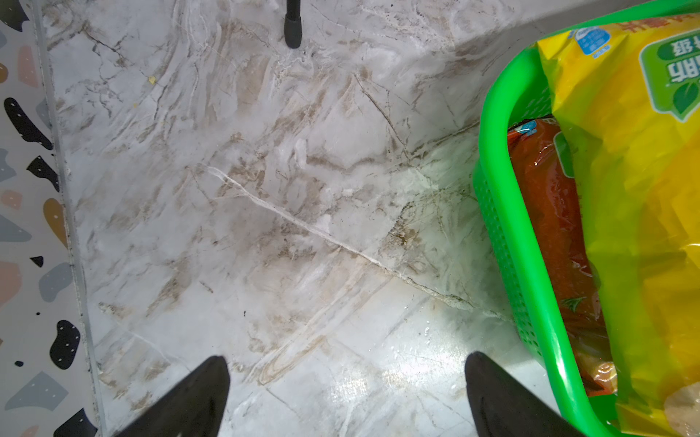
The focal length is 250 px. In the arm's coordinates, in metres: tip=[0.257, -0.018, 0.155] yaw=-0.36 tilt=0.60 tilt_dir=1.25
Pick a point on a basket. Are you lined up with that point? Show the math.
Basket: pixel (516, 102)
Spot straight below the gripper: (349, 303)
Error right in the image ~ 0.108 m
Error up in the image ~ 0.131 m
Image right, in the arm's axes = (cos(yaw), sin(yaw)) = (cos(-0.36), sin(-0.36)) = (0.936, -0.352)
Image up, in the arm's axes = (-sin(yaw), cos(yaw)) = (0.352, 0.936)
Move = error right * image right + error up * image up = 0.108 * (0.936, -0.352) + 0.131 * (0.352, 0.936) = (0.147, 0.085) m
Goal = tip + move = (0.257, -0.018) + (0.147, 0.085) = (0.404, 0.067) m
Distance to move = sqrt(0.147**2 + 0.085**2) = 0.170 m
Lined up (within 0.02 m)? 0.170 >= 0.02, so no
